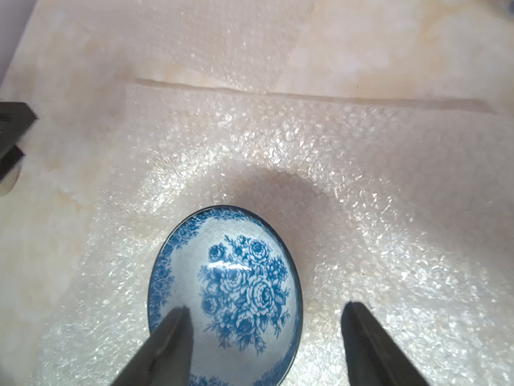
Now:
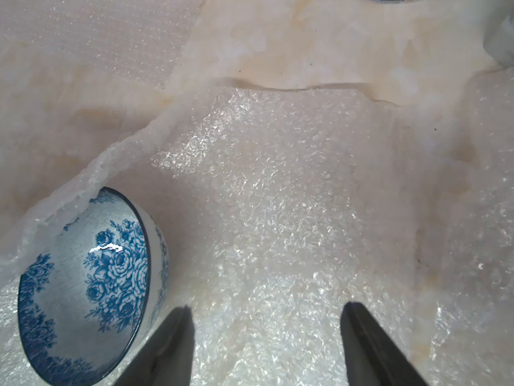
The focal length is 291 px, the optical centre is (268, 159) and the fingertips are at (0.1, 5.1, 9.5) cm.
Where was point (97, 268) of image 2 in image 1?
[209, 281]
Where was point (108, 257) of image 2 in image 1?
[220, 271]
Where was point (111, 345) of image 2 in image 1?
[238, 364]
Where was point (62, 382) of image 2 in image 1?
out of view
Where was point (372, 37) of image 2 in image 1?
out of view
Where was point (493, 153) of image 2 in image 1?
out of view
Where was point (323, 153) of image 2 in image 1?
[462, 183]
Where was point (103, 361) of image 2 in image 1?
[243, 383]
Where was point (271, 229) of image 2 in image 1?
[402, 258]
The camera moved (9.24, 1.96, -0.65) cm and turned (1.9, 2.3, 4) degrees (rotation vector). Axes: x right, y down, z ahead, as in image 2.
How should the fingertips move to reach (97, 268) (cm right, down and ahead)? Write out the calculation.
Match in image 1: (209, 281)
Lens distortion: small
Corrected for the turn = (209, 281) rotated by (-1.9, -2.3, -4) degrees = (205, 298)
Shift in x = 205 - 97 = 108 px
Pixels from centre = 205 - 268 = -63 px
Depth = (focal length · move right - pixels from centre · move ahead) / shift = (291 · 9.24 - (-63) · (-0.65)) / 108 = (2688.84 - 40.95) / 108 = 2647.89 / 108 = 24.5 cm
Right of the camera ≈ -14.4 cm
Down from the camera ≈ 8.6 cm
From the fingertips = (right, down, depth) - fingertips = (-14.4, 8.6, 24.5) - (0.1, 5.1, 9.5) = (-14.5, 3.5, 15.0) cm
Between the fingers? no
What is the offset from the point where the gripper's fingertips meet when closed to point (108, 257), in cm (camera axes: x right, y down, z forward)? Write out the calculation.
Match in image 1: (220, 271)
Lens distortion: small
Corrected for the turn = (220, 271) rotated by (-1.9, -2.3, -4) degrees = (216, 287)
Shift in x = 216 - 108 = 108 px
Pixels from centre = 216 - 268 = -52 px
Depth = (focal length · move right - pixels from centre · move ahead) / shift = (291 · 9.24 - (-52) · (-0.65)) / 108 = (2688.84 - 33.8) / 108 = 2655.04 / 108 = 24.6 cm
Right of the camera ≈ -13.5 cm
Down from the camera ≈ 7.8 cm
From the fingertips = (right, down, depth) - fingertips = (-13.5, 7.8, 24.6) - (0.1, 5.1, 9.5) = (-13.6, 2.7, 15.1) cm
Between the fingers? no
